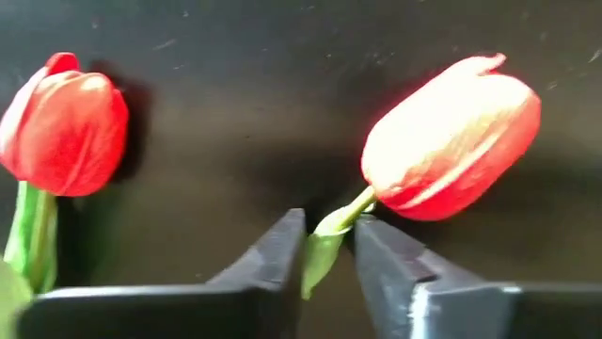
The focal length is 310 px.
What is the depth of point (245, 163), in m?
0.11
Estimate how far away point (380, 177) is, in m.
0.08
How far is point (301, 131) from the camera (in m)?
0.10
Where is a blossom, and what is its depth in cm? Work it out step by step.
Location: (450, 141)
Edge pixels: (380, 200), (520, 81)
Apparent size = sqrt((520 - 380)^2 + (200 - 81)^2) = 184 px
Physical size: about 4.7 cm
Distance = focal length * physical size / apparent size = 310 * 4.7 / 184 = 7.9 cm
